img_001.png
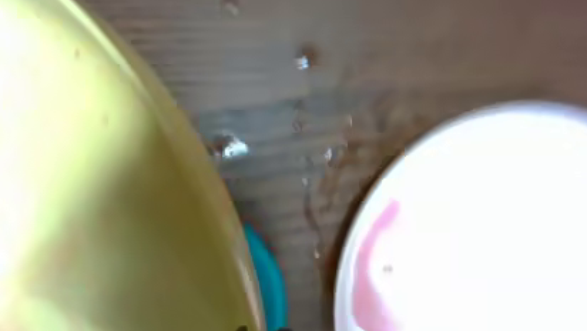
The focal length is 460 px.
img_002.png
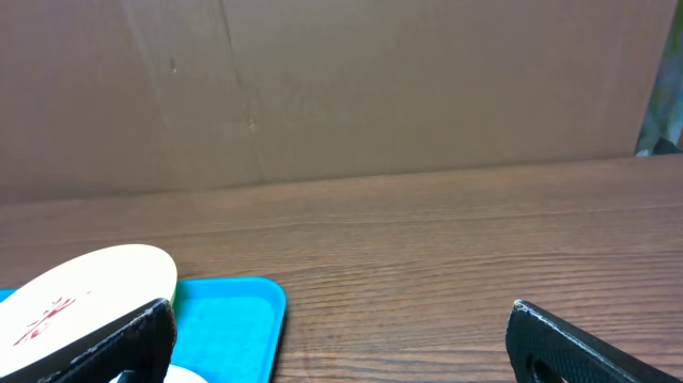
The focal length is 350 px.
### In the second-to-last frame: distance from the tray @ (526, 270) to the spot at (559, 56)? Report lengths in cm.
10.9 centimetres

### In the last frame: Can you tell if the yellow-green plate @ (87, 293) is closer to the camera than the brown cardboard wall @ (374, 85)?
yep

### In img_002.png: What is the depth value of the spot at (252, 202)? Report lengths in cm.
58.5 centimetres

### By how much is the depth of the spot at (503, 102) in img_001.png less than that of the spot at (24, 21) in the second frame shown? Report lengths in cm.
29.1 centimetres

